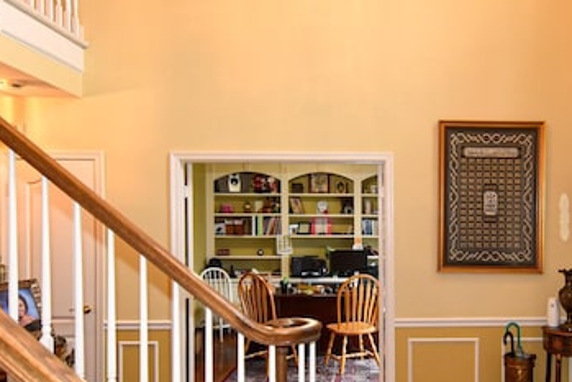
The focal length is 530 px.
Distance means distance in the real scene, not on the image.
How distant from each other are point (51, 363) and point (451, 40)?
3.91 metres

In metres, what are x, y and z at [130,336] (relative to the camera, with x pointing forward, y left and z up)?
(4.23, 1.20, -1.15)

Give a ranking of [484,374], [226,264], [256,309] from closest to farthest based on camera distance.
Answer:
[484,374] → [256,309] → [226,264]

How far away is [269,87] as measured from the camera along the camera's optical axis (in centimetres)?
425

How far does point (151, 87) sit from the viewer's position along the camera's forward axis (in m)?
4.33

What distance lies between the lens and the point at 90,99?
433 cm

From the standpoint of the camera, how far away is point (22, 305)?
3.20m

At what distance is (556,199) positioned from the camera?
3.98 meters

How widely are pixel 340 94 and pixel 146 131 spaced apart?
1.51 m

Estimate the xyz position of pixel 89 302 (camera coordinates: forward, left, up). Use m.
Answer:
(4.24, 1.50, -0.87)

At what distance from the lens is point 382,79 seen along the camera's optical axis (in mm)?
4180

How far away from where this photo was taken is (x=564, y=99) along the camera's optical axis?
4023 mm

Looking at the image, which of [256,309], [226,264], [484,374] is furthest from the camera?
[226,264]

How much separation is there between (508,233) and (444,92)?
120cm

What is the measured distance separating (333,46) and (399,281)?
74.0 inches

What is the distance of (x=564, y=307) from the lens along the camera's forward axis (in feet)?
11.7

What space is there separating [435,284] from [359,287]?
1.59 metres

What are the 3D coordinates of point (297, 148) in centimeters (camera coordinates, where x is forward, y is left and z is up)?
(419, -10, 32)

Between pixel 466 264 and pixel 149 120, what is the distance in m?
2.68

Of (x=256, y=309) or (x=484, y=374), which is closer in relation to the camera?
(x=484, y=374)

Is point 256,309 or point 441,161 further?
point 256,309

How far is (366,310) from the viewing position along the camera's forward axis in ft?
18.3
